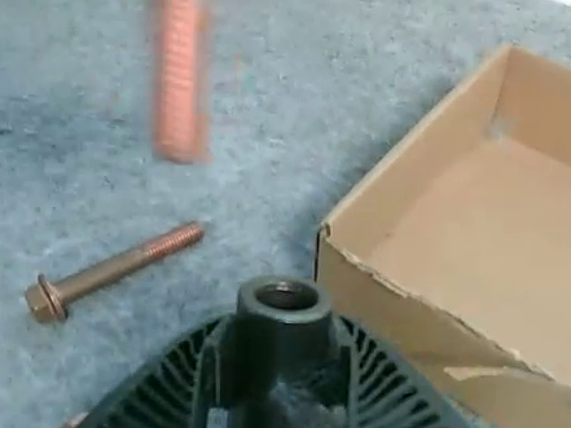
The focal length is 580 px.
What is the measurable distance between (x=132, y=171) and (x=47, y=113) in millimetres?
68

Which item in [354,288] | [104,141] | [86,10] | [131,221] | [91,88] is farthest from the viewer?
[86,10]

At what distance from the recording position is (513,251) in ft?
0.867

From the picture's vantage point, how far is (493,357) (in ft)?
0.579

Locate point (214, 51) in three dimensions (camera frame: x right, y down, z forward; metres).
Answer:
(-0.045, -0.102, 0.370)

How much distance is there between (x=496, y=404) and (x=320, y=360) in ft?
0.354

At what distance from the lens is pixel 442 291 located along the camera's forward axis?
0.818ft

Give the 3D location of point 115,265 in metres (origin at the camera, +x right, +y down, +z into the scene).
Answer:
(-0.070, 0.021, 0.244)

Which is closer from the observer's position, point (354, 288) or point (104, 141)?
point (354, 288)

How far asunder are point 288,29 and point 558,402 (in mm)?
294

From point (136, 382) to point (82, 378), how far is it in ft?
0.452

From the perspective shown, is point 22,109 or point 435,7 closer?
point 22,109

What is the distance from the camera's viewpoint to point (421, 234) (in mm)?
270

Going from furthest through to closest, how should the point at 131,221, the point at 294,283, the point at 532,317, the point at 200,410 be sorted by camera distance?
the point at 131,221
the point at 532,317
the point at 294,283
the point at 200,410

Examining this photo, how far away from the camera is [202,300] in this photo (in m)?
0.246

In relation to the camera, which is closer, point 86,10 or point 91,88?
point 91,88

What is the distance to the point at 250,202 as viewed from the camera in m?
0.284

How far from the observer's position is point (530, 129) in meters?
0.302

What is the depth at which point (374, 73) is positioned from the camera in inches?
14.10

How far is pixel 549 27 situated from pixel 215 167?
26.3cm

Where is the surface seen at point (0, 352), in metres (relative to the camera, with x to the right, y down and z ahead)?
(-0.109, 0.053, 0.230)

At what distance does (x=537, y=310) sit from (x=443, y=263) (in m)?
0.044

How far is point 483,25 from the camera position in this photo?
400mm
